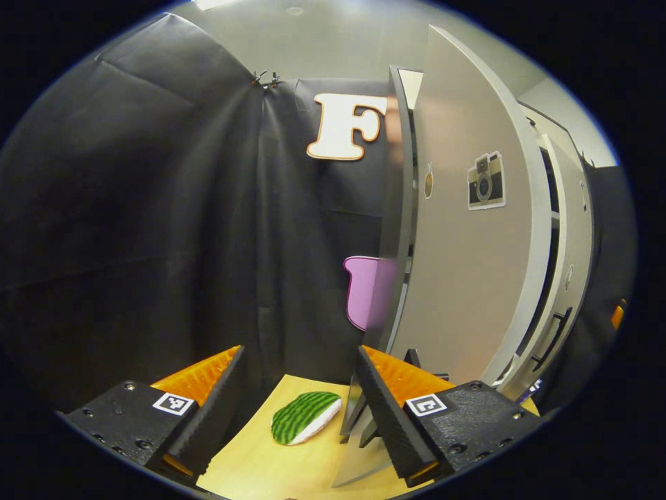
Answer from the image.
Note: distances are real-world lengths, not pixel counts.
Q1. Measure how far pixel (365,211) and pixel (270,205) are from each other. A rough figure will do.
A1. Measured in 3D, the distance from pixel (365,211) to pixel (270,205) is 36 cm.

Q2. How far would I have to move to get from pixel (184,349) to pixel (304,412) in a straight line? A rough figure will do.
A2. Measured in 3D, the distance from pixel (184,349) to pixel (304,412) is 39 cm.

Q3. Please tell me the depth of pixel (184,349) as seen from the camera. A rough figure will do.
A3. The depth of pixel (184,349) is 39 cm.

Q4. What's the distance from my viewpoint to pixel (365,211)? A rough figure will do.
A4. Relative to the camera, pixel (365,211) sits at a depth of 78 cm.

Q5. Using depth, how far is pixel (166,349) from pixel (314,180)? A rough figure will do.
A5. The straight-line distance between pixel (166,349) and pixel (314,180) is 76 cm.

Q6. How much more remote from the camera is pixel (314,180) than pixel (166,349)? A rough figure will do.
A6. Relative to pixel (166,349), pixel (314,180) is further back by 46 cm.

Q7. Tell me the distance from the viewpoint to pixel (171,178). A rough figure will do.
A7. The range from the camera to pixel (171,178) is 32 cm.

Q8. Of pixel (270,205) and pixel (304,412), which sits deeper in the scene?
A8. Of pixel (270,205) and pixel (304,412), the one farther from the camera is pixel (270,205).

